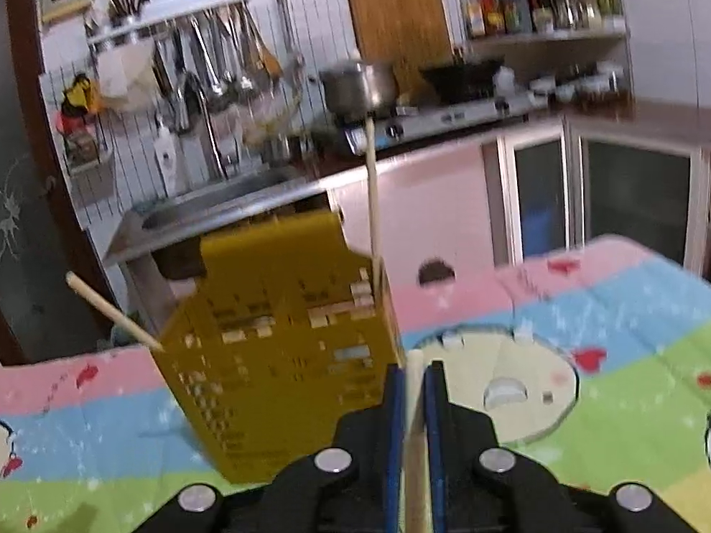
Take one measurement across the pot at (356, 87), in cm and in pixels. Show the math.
True size ~ 22.8 cm
Edge pixels: (324, 98), (395, 80)
Size in pixels = sqrt((395 - 324)**2 + (98 - 80)**2) = 73 px
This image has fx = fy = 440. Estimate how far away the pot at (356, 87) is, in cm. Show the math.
Distance from the camera = focal length * true size / size in pixels = 440 * 22.8 / 73 = 137.4 cm
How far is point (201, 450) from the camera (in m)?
0.313
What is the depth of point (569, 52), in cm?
187.7
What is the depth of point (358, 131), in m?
1.202
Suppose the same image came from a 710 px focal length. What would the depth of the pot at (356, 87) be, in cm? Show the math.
Distance from the camera = focal length * true size / size in pixels = 710 * 22.8 / 73 = 221.8 cm
